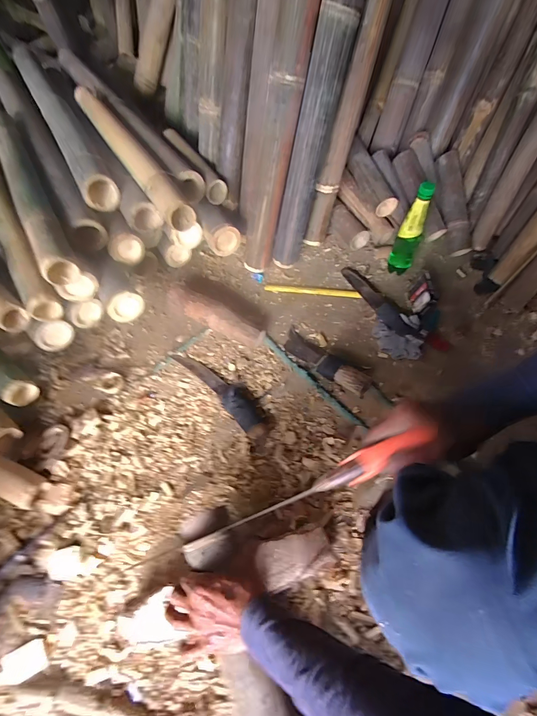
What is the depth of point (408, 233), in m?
0.732
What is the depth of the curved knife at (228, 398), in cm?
70.5
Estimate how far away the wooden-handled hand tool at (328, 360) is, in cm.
72.5
